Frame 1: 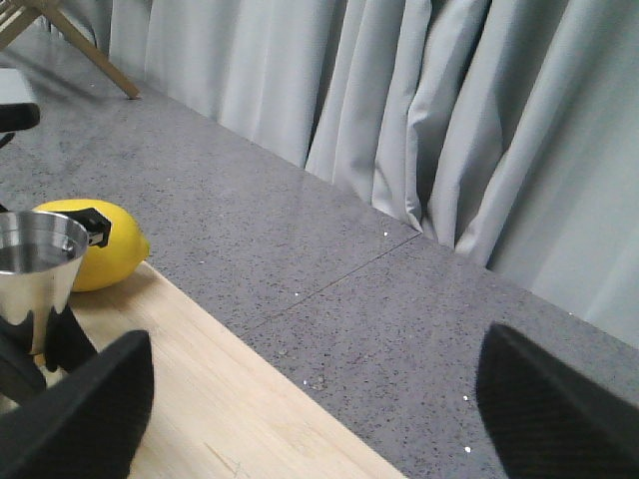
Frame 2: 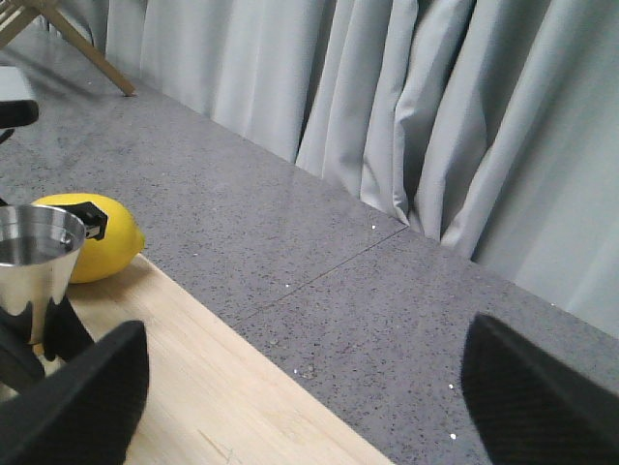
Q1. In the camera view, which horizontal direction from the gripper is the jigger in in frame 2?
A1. Left

